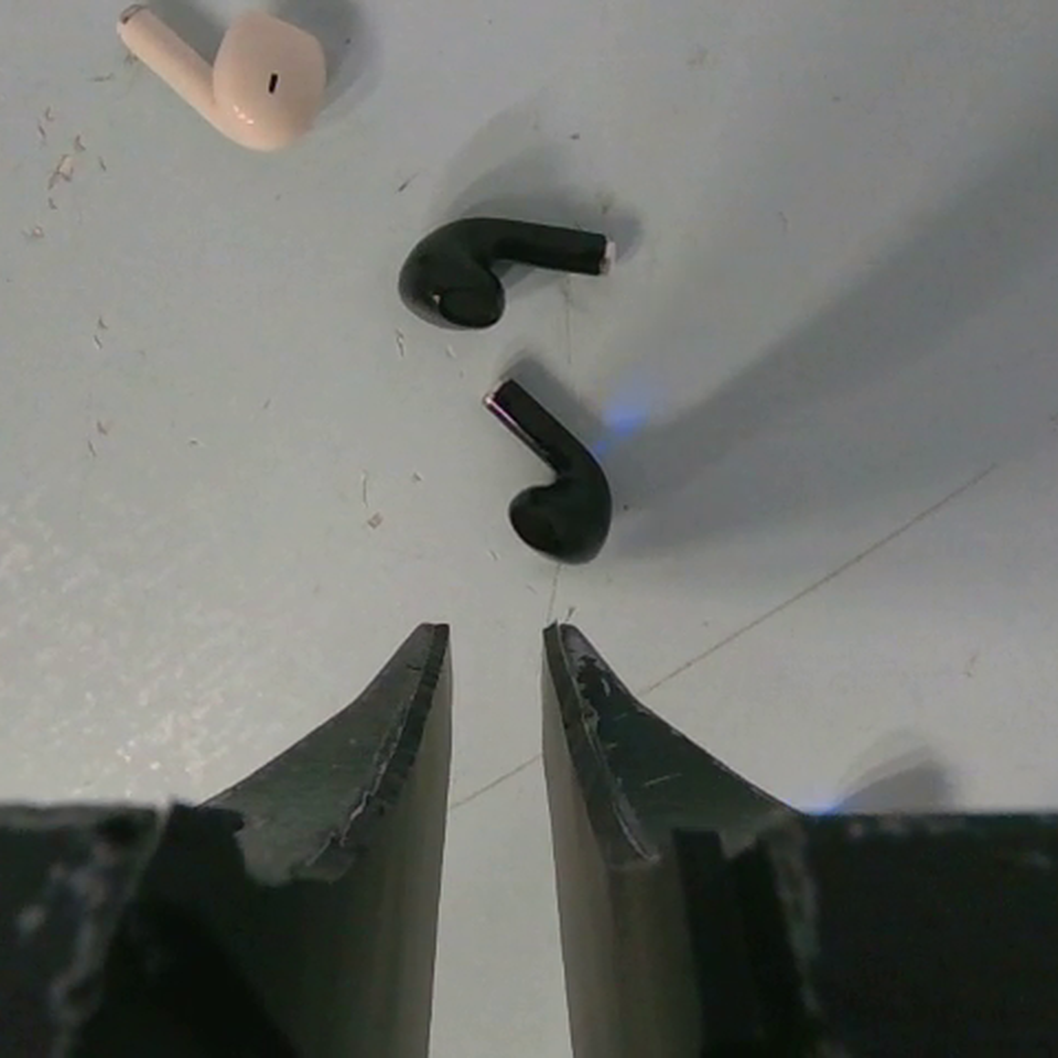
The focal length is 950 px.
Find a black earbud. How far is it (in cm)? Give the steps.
Position in the image: (565, 508)
Opposite edges: (539, 404), (572, 564)
Size in the image = √((572 - 539)² + (564 - 404)²) = 163 px
Actual size ≈ 2.6 cm
Distance from the camera = focal length × actual size / size in the image = 950 × 2.6 / 163 = 15.2 cm
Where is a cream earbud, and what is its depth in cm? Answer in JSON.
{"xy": [254, 93], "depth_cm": 12.9}
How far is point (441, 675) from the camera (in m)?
0.125
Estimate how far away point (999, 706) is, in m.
0.162
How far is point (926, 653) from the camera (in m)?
0.160
